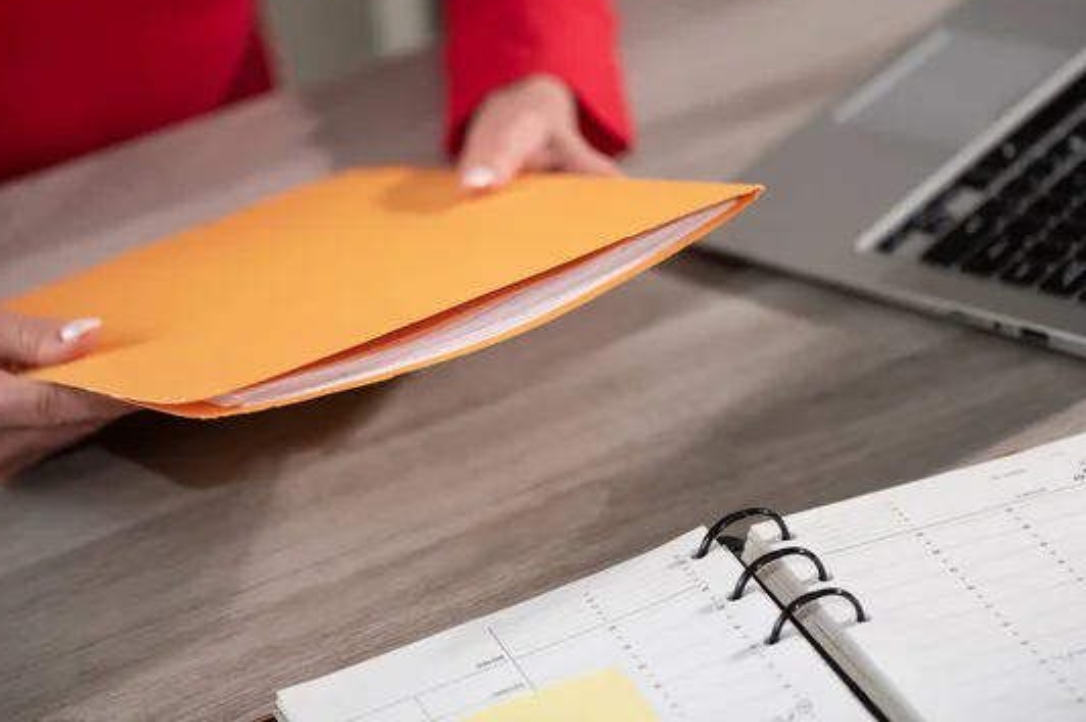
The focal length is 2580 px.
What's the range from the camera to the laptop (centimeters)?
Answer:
107.3
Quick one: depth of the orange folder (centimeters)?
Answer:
96.6
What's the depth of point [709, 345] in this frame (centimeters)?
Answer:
102.3
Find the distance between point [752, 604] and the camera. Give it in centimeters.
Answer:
84.9
